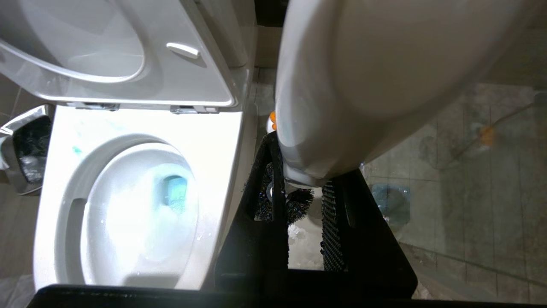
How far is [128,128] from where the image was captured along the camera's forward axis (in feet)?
1.838

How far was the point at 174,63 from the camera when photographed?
0.408 m

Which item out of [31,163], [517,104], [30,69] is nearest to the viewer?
[30,69]

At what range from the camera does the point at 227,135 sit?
53.9cm

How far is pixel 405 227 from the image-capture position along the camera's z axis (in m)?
0.847

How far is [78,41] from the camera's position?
1.367 ft

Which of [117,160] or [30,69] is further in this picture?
[117,160]

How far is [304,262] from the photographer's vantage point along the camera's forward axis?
852mm

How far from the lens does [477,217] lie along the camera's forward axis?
83.1 centimetres

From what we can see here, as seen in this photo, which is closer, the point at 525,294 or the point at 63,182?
the point at 63,182

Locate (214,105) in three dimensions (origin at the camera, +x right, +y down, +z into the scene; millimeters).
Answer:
(-112, -90, 509)

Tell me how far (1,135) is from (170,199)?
47.3 centimetres

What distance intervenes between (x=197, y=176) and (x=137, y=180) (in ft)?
0.810

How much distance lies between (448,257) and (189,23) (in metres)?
0.916

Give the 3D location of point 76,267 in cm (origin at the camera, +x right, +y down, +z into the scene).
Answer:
(-40.8, 23.5, 55.7)

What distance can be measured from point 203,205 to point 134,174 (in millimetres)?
264

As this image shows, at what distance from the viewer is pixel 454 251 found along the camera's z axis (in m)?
0.813

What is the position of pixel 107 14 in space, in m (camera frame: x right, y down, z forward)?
(-0.223, -0.185, 0.363)

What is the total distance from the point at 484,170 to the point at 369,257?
3.343ft

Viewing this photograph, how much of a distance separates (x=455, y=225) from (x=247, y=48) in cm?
80.1

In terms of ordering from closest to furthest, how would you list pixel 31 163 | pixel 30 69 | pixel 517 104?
pixel 30 69, pixel 31 163, pixel 517 104

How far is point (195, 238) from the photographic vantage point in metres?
0.509

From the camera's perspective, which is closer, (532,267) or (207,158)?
(207,158)
